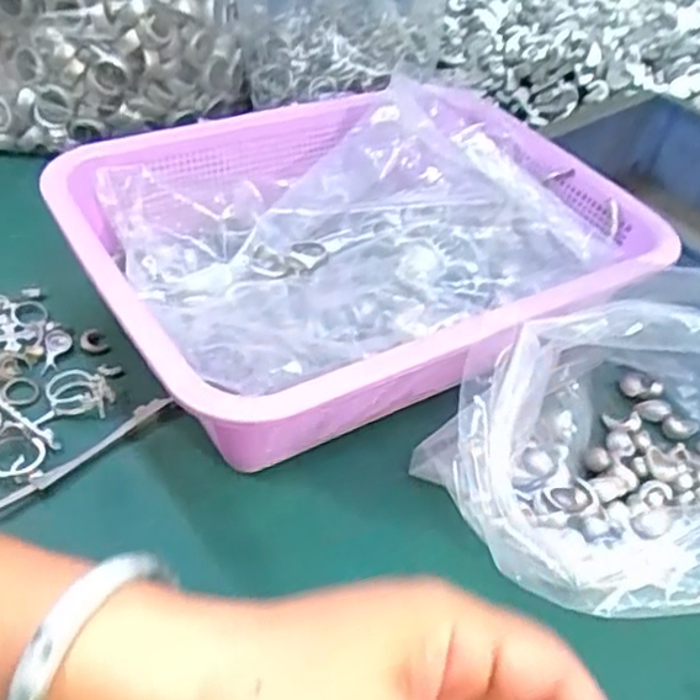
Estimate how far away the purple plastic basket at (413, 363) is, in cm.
44.6
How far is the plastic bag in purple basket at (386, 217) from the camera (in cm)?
45.4
